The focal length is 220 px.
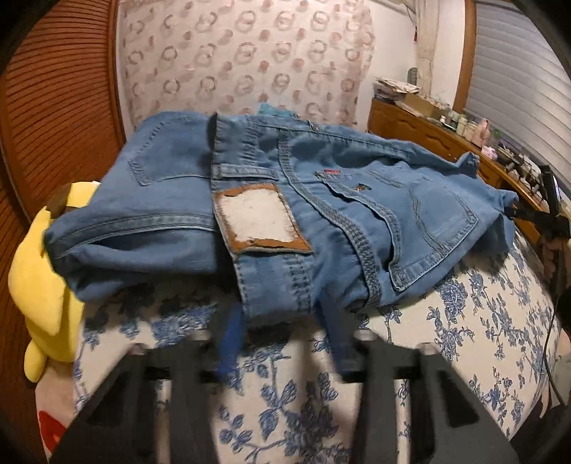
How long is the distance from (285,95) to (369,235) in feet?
6.485

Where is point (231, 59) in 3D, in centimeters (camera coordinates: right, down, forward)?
(-43.3, -146.4, 133.3)

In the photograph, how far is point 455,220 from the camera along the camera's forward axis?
0.171 metres

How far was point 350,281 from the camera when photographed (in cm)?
12.7

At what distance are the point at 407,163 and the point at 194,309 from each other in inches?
12.81

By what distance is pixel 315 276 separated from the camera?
12.0cm

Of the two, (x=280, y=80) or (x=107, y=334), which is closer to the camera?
(x=107, y=334)

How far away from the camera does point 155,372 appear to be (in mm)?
58

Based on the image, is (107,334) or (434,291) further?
(434,291)

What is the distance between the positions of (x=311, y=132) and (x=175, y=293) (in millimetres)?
205

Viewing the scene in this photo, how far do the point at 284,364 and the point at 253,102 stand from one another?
2.005m

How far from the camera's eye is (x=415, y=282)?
0.142 m

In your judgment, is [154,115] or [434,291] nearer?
[434,291]

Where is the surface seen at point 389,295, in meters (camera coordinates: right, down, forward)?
(0.073, 0.041, 0.136)

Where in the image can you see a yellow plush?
[39, 278]

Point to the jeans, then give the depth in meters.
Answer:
(321, 214), 0.149 meters

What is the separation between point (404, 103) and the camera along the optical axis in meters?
1.442

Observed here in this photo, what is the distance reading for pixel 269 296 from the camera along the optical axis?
0.352 ft

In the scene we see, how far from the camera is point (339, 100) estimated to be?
1.740 m
